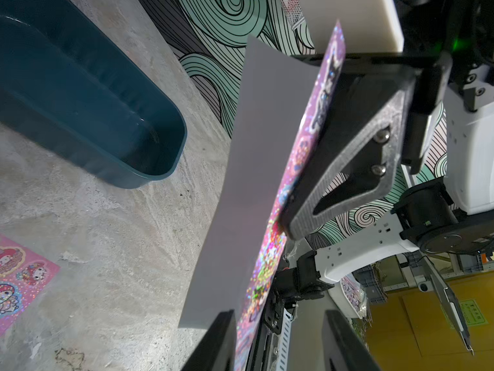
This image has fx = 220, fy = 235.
1. to get to the shallow dark teal plastic tub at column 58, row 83, which way does the gripper go and how far on each axis
29.2 cm left / 8.1 cm up / 25.6 cm forward
